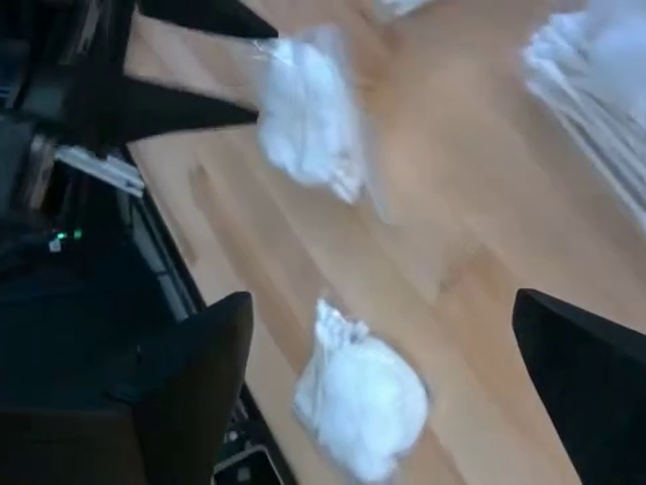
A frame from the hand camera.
Question: Report the point-to-point distance between point (634, 37) and point (424, 194).
A) 302 mm
B) 105 mm
C) 212 mm
D) 149 mm
Answer: B)

Question: Estimate the distance between the camera and point (242, 430).
A) 166 mm
B) 339 mm
Answer: B)

Question: Along the viewing direction, how far away is point (494, 251)?
A) 94 mm
B) 181 mm
C) 672 mm
D) 348 mm
Answer: B)

Question: how far away is point (366, 221) from point (347, 252)
Answer: 24 mm

Question: Order point (424, 194) and point (634, 37) by distance to the camera: which is closest?
A) point (424, 194)
B) point (634, 37)
Answer: B)

Question: Point (236, 77) from point (494, 251), distance?
A) 226 mm
B) 448 mm
Answer: A)

